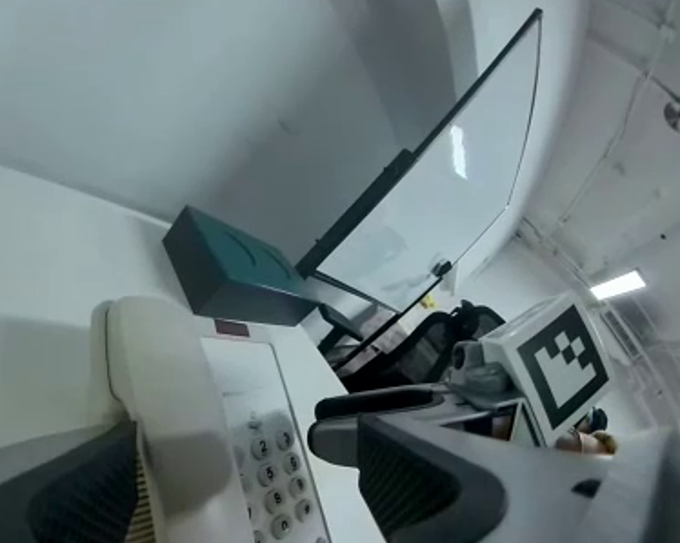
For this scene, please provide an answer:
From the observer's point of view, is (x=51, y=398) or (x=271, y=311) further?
(x=271, y=311)

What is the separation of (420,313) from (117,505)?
2.174 m

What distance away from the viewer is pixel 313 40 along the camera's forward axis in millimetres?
524

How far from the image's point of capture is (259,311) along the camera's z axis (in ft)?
1.202

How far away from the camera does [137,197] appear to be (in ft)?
1.587

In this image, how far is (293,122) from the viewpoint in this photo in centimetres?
64.7

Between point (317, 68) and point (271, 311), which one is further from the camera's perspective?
point (317, 68)

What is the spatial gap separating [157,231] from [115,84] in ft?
0.954

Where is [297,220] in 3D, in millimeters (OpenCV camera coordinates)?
(-139, -173, 919)

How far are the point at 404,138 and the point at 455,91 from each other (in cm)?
28.1

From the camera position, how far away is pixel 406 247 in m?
0.857

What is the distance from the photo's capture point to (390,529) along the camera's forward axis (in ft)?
0.211

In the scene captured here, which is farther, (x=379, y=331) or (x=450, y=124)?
(x=379, y=331)

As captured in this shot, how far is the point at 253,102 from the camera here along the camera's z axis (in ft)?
1.771

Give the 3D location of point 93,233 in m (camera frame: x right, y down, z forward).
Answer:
(-0.276, -0.051, 0.230)

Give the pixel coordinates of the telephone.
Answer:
(231, 467)

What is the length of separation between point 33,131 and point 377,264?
0.840 meters

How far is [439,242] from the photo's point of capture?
1.049 metres
